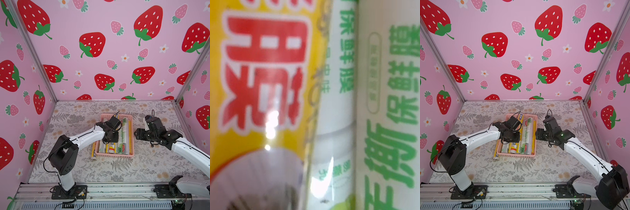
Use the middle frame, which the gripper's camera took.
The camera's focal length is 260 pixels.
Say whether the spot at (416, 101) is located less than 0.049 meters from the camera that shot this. nope
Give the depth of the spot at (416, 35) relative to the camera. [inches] roughly 4 inches
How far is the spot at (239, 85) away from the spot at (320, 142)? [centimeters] roughly 8 centimeters
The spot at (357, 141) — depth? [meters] roughly 0.13 meters
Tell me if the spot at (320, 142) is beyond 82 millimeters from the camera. yep
